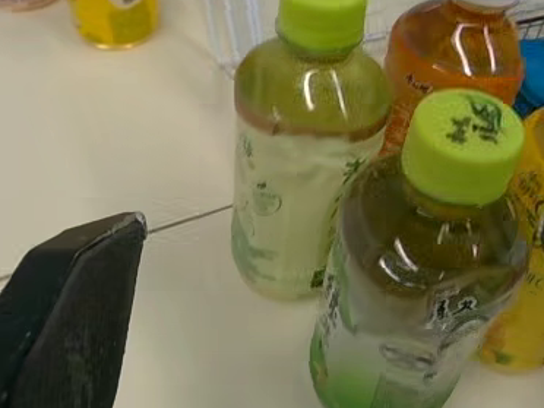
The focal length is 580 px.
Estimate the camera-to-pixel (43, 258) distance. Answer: 7.7 centimetres.
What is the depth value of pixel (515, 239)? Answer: 17.4 centimetres.
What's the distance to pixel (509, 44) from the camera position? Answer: 22.6 centimetres.
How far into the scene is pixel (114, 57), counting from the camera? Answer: 41.2 centimetres.
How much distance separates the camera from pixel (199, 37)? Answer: 43.4 centimetres.
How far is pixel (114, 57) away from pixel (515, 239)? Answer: 32.5 centimetres.
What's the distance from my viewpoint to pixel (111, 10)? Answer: 39.3 centimetres.
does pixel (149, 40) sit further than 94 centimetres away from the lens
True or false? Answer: False.
